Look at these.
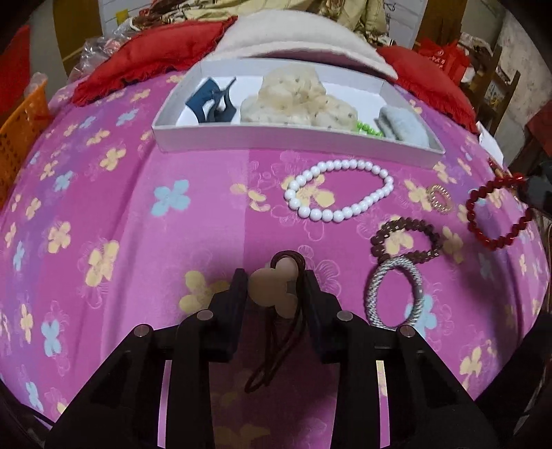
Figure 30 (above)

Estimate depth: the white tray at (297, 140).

Close to 18.9 centimeters.

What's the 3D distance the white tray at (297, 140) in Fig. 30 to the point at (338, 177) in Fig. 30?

Close to 5.3 centimeters.

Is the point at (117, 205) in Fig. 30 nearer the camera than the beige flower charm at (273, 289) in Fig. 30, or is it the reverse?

The beige flower charm at (273, 289) in Fig. 30 is closer.

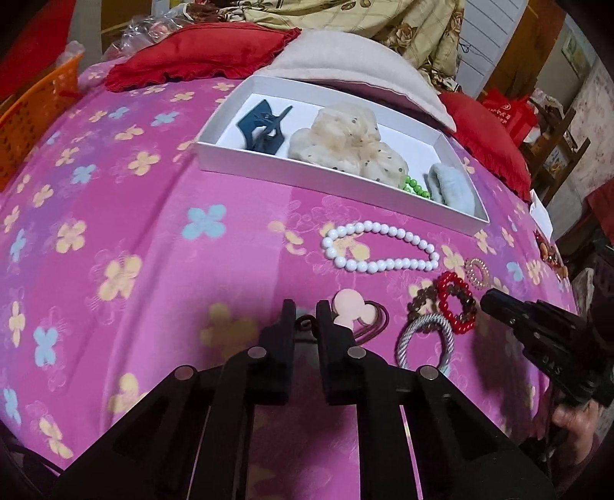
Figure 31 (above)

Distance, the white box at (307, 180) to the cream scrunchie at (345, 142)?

Close to 6.7 centimeters.

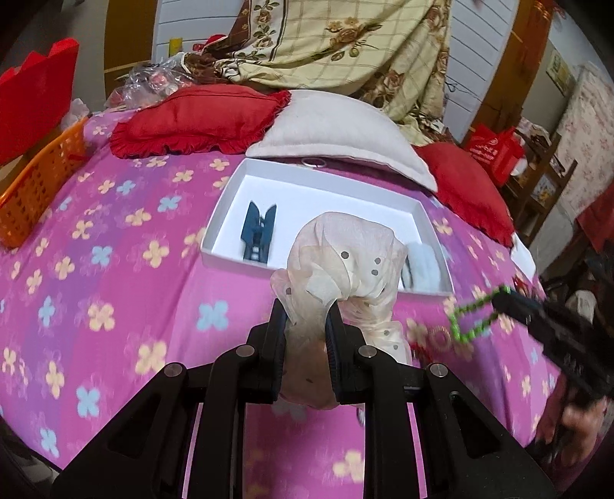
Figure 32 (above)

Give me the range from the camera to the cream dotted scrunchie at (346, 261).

12.1 centimeters.

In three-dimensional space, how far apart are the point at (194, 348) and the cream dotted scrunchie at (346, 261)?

About 18.1 centimeters, straight-line.

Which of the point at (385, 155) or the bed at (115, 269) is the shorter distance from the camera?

The closer one is the bed at (115, 269).

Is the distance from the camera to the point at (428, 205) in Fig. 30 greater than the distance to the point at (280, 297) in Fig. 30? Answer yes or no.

Yes.

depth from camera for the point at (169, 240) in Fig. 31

Maybe 16.3 centimeters.

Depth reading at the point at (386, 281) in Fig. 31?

Depth: 18.9 centimeters.

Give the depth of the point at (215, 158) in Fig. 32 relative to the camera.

Roughly 41.7 centimeters from the viewpoint.

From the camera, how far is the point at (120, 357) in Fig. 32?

Somewhere near 17.2 centimeters.

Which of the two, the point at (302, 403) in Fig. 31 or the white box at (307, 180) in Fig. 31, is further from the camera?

I think the white box at (307, 180) in Fig. 31.

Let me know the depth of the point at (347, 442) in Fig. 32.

Its depth is about 17.4 centimeters.

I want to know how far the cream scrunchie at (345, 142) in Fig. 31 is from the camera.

Looks like 22.8 centimeters.

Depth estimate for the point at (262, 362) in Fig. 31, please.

I'd say 7.4 centimeters.

